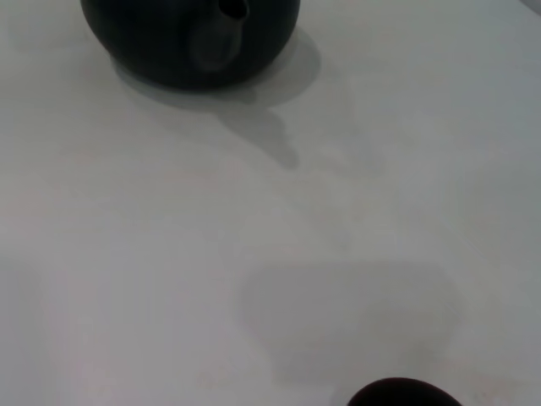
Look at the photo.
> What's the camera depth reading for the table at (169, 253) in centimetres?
23.9
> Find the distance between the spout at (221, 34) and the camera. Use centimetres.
23.2
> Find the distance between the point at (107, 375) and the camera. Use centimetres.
20.1
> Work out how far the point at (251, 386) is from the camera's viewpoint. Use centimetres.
20.4
